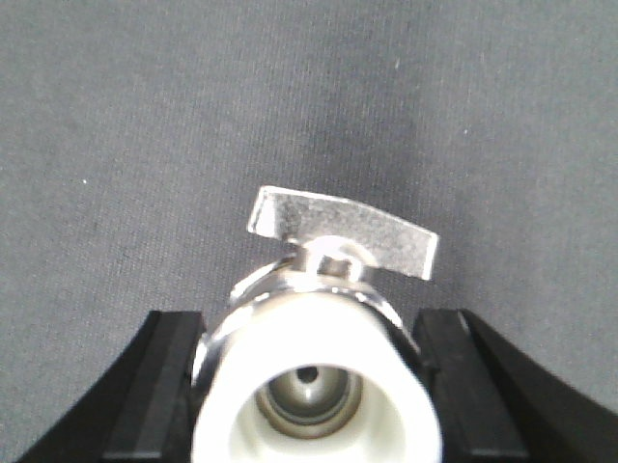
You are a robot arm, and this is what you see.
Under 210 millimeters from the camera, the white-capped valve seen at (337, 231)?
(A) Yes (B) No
A
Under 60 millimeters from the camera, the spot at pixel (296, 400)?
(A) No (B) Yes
A
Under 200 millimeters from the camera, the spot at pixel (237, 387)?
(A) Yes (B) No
A
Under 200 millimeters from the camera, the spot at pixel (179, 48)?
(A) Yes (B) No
B
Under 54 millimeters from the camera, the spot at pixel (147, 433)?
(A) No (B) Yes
A
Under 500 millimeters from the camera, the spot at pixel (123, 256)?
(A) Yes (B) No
A
